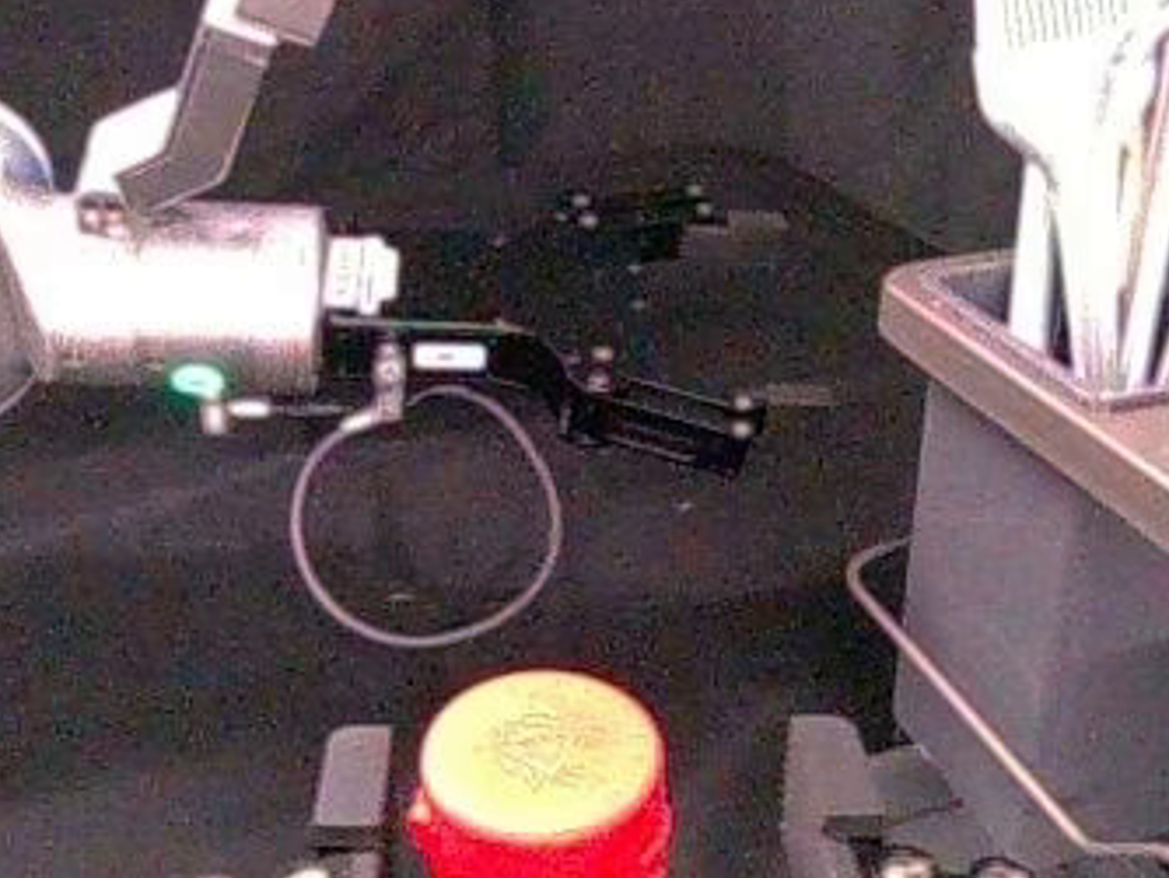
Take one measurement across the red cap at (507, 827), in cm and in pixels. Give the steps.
Actual span ≈ 3.1 cm
Edges: (411, 827), (670, 827)
Span in the image = 670 - 411 = 259 px
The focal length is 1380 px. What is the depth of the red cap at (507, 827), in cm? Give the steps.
Depth = focal length × actual span / span in the image = 1380 × 3.1 / 259 = 16.5 cm
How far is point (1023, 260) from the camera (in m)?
0.305
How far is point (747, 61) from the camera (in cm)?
89.2
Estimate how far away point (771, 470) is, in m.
0.545
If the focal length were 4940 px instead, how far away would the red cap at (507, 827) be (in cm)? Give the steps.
Depth = focal length × actual span / span in the image = 4940 × 3.1 / 259 = 59.1 cm
